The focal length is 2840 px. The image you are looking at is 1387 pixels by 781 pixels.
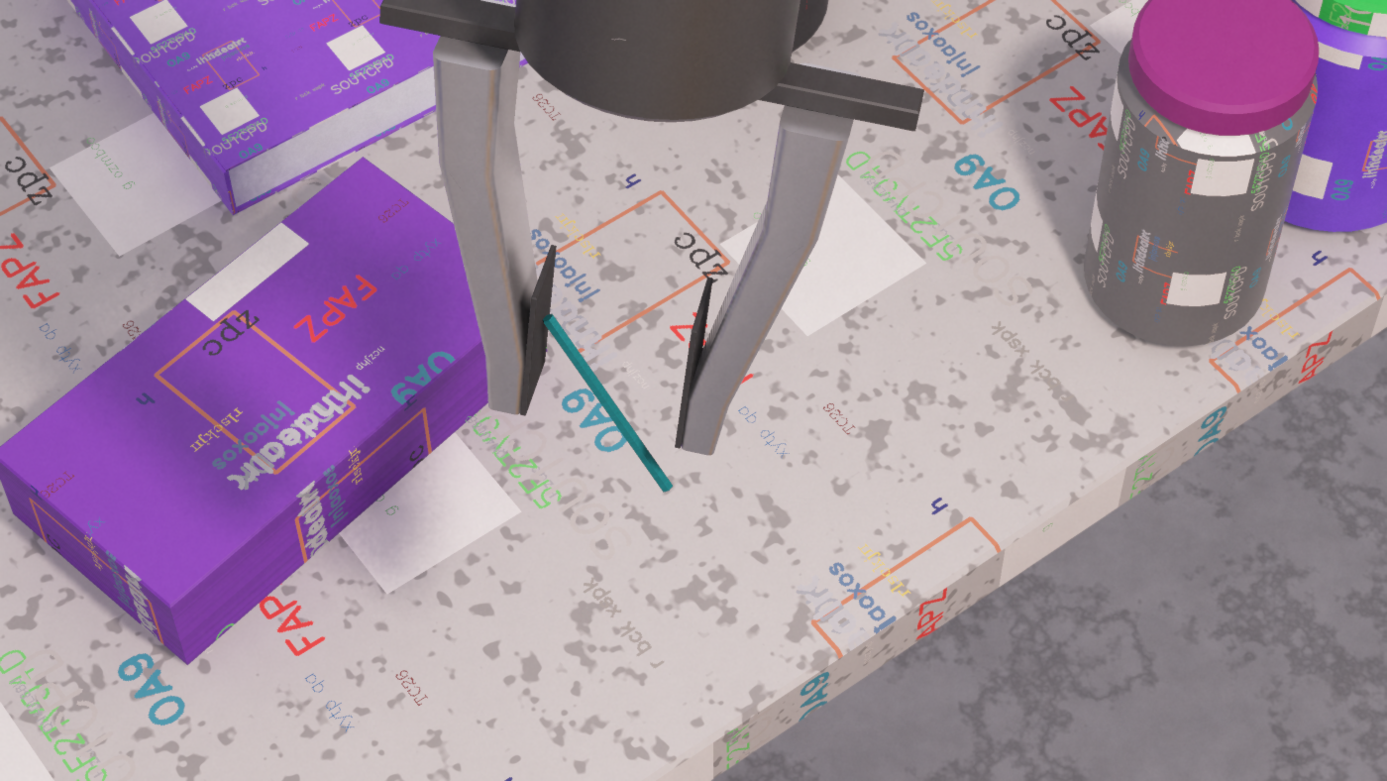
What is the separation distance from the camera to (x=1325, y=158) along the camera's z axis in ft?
3.323

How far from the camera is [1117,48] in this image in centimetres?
110.5

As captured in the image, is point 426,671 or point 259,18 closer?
point 426,671

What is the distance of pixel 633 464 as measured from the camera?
994 millimetres

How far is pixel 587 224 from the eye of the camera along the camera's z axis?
1056 millimetres

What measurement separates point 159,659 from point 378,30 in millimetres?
267

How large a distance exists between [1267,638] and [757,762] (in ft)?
1.179

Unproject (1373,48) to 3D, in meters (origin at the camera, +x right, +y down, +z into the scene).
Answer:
(0.232, -0.117, 0.966)

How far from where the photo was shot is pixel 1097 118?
1084mm

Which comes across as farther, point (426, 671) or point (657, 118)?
point (426, 671)

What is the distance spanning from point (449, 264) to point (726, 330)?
30.0cm

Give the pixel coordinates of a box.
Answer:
[259, 412]

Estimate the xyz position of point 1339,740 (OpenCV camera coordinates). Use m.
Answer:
(0.428, 0.232, 1.879)

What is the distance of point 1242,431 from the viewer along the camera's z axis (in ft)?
6.630

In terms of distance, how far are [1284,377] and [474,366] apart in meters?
0.295

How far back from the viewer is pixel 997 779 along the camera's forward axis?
73.36 inches

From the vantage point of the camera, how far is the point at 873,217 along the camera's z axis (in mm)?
1057

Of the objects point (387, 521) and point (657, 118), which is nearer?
point (657, 118)
